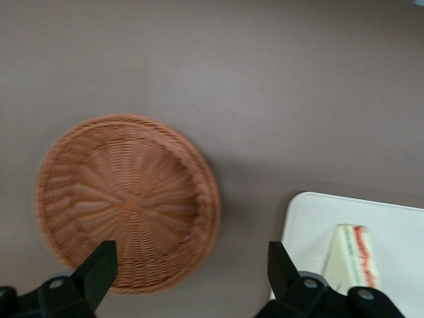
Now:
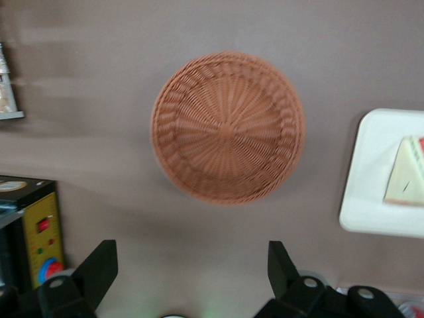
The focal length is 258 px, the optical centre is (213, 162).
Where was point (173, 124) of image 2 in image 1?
[71, 189]
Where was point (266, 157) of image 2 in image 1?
[180, 236]
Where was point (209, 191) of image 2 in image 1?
hidden
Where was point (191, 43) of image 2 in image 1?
[99, 98]
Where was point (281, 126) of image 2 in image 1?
[197, 202]
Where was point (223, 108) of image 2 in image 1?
[131, 176]
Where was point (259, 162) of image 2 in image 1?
[171, 242]
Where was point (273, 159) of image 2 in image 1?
[187, 240]
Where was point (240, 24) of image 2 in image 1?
[155, 84]
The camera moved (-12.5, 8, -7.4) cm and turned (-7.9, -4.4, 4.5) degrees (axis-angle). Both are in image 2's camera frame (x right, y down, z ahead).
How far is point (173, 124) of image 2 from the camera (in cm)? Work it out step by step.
In image 1: (71, 189)
Lens distortion: small
Without the rotation = (71, 189) rotated by (7.9, 4.4, -4.5) degrees = (98, 163)
Shift in x = 98 - 173 = -75 px
Pixels from centre = 98 - 213 = -115 px
Depth = (focal length * move right - pixels from centre * move ahead) / shift = (258 * (-12.5) - (-115) * (-7.4)) / (-75) = (-3225 - 851) / (-75) = -4076 / (-75) = 54.3 cm
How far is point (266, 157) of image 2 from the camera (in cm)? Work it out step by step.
In image 1: (180, 236)
Lens distortion: small
Without the rotation = (180, 236) rotated by (7.9, 4.4, -4.5) degrees = (205, 200)
Shift in x = 205 - 266 = -61 px
Pixels from centre = 205 - 213 = -8 px
Depth = (focal length * move right - pixels from centre * move ahead) / shift = (258 * (-12.5) - (-8) * (-7.4)) / (-61) = (-3225 - 59.2) / (-61) = -3284.2 / (-61) = 53.8 cm
